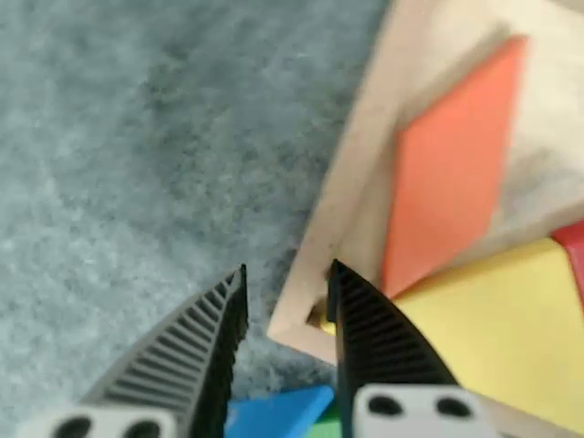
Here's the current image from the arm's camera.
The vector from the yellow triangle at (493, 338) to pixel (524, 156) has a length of 53 millimeters.
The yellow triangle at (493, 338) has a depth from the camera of 122 millimeters.
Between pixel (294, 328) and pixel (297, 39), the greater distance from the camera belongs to pixel (294, 328).
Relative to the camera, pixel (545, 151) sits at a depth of 108 millimeters.
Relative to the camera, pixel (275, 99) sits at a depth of 113 millimeters.
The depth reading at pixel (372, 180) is 117 millimeters.
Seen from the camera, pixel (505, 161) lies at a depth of 110 millimeters.
